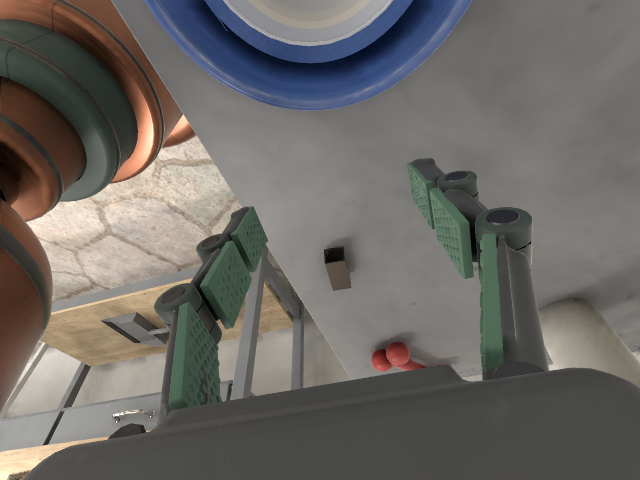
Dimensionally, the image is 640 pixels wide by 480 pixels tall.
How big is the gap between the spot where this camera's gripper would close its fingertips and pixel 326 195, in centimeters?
11.3

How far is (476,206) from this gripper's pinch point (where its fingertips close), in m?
0.073

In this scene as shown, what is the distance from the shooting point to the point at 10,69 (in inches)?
18.95

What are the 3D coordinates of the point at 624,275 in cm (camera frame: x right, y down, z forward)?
(35.0, 4.1, 37.0)

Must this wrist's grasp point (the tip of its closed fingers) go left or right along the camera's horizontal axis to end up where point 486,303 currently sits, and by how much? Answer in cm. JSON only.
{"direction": "right", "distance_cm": 3.2}

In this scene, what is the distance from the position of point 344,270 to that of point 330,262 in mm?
18

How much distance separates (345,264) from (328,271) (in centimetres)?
1.9

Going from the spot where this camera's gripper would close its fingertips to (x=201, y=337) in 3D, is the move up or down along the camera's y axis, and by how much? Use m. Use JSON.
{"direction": "down", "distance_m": 0.045}

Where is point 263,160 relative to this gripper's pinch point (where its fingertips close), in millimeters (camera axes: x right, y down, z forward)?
(-51, -50, 84)

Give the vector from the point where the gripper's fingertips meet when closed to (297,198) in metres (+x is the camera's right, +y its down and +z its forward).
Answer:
(-0.026, -0.024, 0.111)

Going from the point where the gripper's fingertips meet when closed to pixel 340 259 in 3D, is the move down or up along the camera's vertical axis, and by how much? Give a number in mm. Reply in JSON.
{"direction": "down", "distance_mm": 32}

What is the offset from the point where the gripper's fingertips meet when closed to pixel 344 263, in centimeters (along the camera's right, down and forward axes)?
(1.7, 3.5, 14.3)

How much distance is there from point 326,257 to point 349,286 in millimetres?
43

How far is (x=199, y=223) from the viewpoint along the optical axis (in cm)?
148.5

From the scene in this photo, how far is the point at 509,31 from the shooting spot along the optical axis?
196mm

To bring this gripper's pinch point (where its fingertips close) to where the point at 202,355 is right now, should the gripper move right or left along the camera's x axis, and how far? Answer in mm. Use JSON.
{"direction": "left", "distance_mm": 44}

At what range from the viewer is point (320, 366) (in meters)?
1.540

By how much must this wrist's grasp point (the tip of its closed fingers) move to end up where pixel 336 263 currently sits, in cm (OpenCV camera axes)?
(0.9, 3.5, 14.2)

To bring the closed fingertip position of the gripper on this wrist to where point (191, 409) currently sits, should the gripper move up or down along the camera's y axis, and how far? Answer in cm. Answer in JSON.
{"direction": "down", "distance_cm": 4.3}

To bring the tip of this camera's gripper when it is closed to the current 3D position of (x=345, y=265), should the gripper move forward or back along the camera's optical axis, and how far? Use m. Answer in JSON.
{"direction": "forward", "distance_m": 0.145}
